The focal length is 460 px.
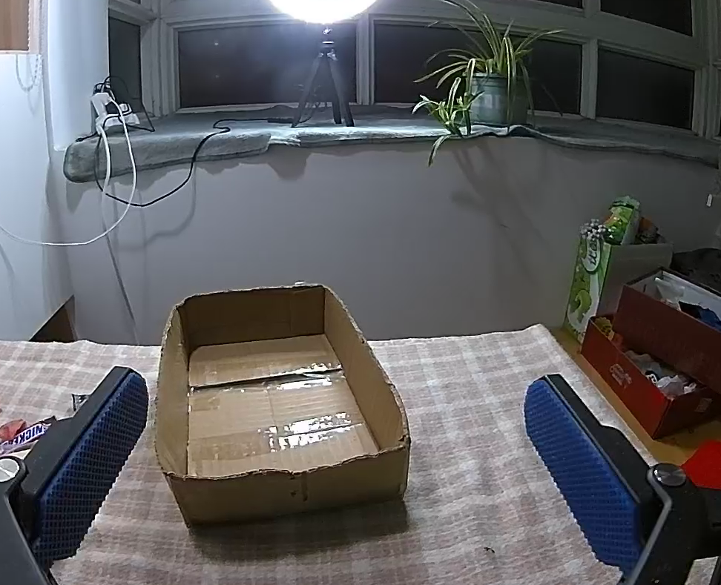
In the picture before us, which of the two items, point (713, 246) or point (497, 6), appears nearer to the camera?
point (713, 246)

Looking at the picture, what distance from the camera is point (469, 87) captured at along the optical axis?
2.329 ft

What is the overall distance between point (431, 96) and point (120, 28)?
3.448ft

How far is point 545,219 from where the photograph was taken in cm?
87.7

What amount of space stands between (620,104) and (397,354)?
65.25 inches

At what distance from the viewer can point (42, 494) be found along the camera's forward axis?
0.061m

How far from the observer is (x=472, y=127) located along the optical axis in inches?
30.89

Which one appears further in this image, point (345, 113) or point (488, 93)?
point (345, 113)

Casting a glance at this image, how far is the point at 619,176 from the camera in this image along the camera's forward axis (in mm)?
848

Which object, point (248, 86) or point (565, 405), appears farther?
point (248, 86)

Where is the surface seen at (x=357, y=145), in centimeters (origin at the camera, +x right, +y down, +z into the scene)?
(-0.3, -25.9, 78.0)

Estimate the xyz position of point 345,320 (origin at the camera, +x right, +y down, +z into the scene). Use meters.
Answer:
(-0.014, 0.027, 0.439)

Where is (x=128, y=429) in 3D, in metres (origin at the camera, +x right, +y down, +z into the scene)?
(-0.055, 0.035, 0.097)

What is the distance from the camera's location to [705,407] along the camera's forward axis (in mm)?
628

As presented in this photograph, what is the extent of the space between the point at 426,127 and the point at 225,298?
0.534 meters

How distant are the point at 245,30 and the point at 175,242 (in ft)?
3.035

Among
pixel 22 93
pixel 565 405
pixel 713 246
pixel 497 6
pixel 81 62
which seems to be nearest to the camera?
pixel 565 405

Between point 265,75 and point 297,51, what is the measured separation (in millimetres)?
136

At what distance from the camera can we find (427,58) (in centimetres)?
140.3

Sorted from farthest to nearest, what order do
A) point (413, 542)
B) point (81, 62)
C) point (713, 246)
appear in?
point (713, 246) > point (81, 62) > point (413, 542)

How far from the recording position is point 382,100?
1455 millimetres

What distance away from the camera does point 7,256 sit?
607 mm

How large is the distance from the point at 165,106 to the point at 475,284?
1.162 meters
